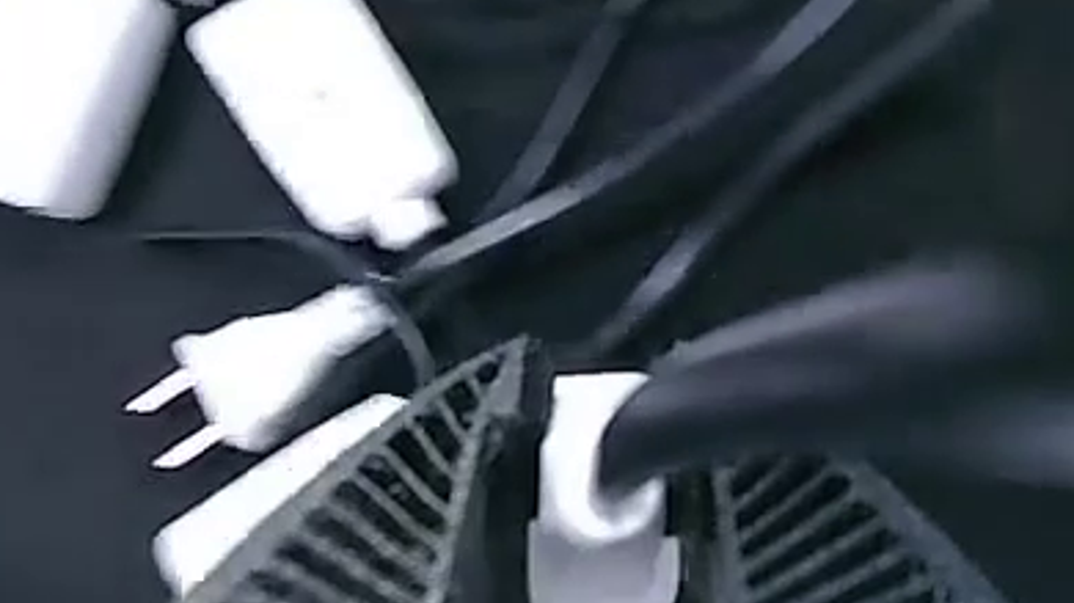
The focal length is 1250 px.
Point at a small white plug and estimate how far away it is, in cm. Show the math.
Pixel: (251, 367)
Edge pixels: (242, 320), (277, 430)
Size in the image = √((277 − 242)² + (430 − 320)²) = 115 px
True size ≈ 2.3 cm
Depth = focal length × true size / size in the image = 1250 × 2.3 / 115 = 25.0 cm
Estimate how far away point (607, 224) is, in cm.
25.1
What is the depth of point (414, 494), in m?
0.108
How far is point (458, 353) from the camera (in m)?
0.245
